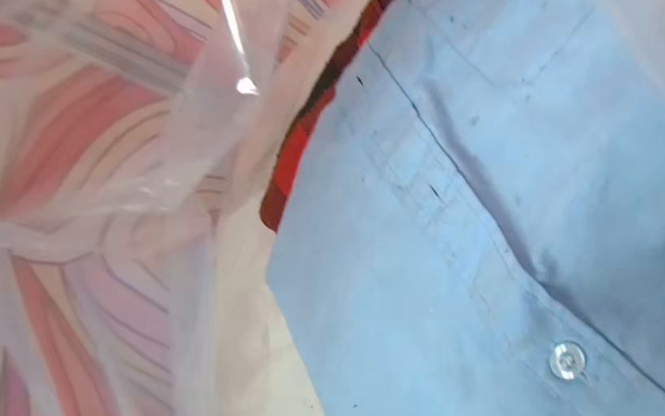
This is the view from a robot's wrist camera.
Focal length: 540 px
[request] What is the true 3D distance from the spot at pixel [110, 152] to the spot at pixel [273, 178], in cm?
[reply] 44.1 centimeters
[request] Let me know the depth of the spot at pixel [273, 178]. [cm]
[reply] 39.2 centimeters
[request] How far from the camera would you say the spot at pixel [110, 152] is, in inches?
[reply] 30.4 inches
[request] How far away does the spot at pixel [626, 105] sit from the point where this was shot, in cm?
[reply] 15.3 centimeters
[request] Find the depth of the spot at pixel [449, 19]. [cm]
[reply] 24.6 centimeters
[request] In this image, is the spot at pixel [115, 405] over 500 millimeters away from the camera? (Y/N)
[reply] Y
